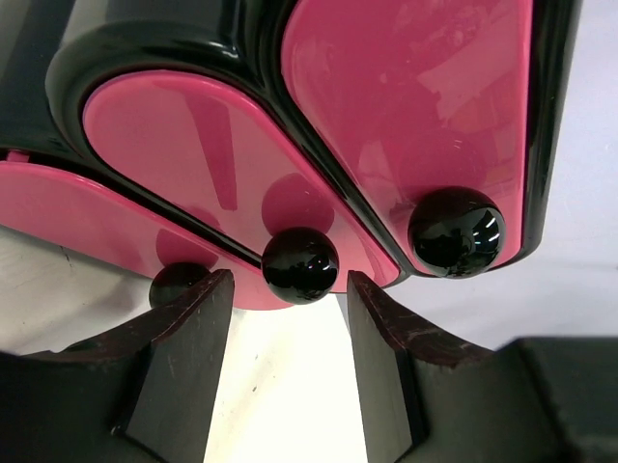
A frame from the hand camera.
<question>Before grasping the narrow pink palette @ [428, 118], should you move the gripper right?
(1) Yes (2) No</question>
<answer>1</answer>
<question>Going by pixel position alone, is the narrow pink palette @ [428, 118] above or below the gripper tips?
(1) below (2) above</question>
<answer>2</answer>
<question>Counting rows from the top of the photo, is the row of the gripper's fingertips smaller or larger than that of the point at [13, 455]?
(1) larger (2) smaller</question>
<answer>2</answer>
